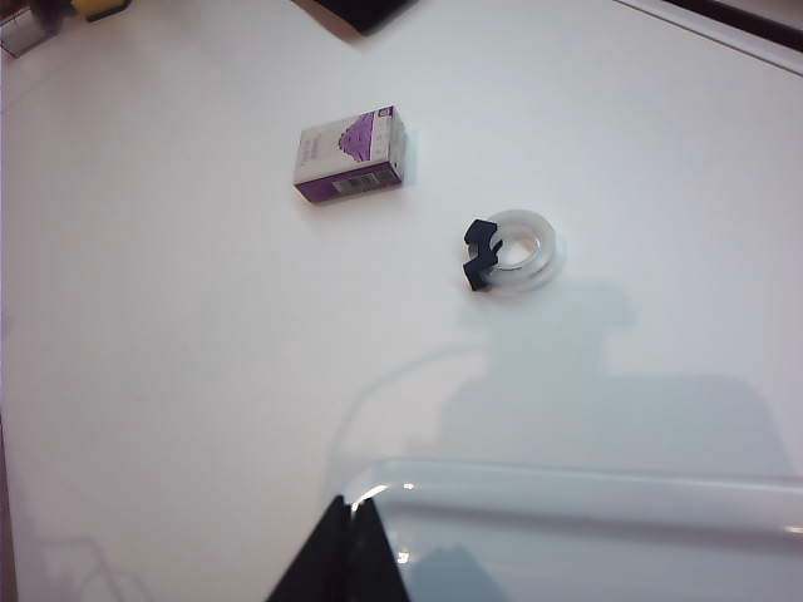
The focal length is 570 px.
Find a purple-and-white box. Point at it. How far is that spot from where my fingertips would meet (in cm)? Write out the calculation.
Where the fingertips would meet: at (355, 521), depth ≈ 9.6 cm
Purple-and-white box: at (353, 156), depth ≈ 39.1 cm
Ahead = object depth - fingertip depth = 39.1 - 9.6 = 29.5 cm
Right of the fingertips ≈ -2.9 cm
Down from the fingertips ≈ -13.5 cm
Total distance = √(ahead² + right² + down²) = √(29.5² + (-2.9)² + (-13.5)²) = 32.6 cm
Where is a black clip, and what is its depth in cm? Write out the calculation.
Pixel: (481, 231)
Edge pixels: (480, 289), (483, 221)
Apparent size = √((483 - 480)² + (289 - 221)²) = 68 px
True size ≈ 4.0 cm
Distance = focal length · true size / apparent size = 570 · 4.0 / 68 = 33.5 cm
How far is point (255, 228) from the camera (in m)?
0.435
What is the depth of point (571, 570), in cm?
22.4
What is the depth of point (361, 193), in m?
0.410
